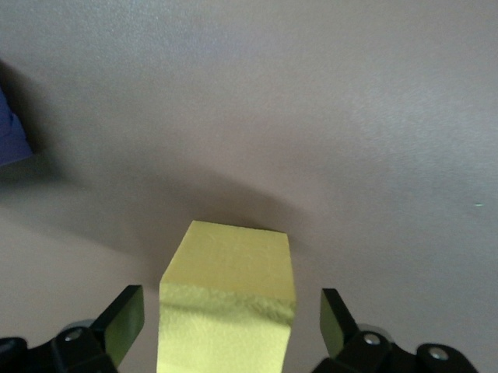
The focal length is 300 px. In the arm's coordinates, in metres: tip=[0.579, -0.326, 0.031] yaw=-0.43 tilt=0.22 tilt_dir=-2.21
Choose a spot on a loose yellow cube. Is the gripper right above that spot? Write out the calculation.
Loose yellow cube: pixel (229, 264)
Where the gripper would land: (232, 303)
Error right in the image ~ 0.000 m
Error up in the image ~ 0.029 m
Image right, in the arm's axes = (cos(yaw), sin(yaw)) = (cos(-0.43), sin(-0.43)) = (0.909, -0.417)
Image up, in the arm's axes = (-sin(yaw), cos(yaw)) = (0.417, 0.909)
Move = error right * image right + error up * image up = 0.000 * (0.909, -0.417) + 0.029 * (0.417, 0.909) = (0.012, 0.026) m
Target = tip + move = (0.579, -0.326) + (0.012, 0.026) = (0.591, -0.300) m
Distance to move = sqrt(0.012**2 + 0.026**2) = 0.029 m
Lined up (within 0.02 m)? 0.029 >= 0.02, so no
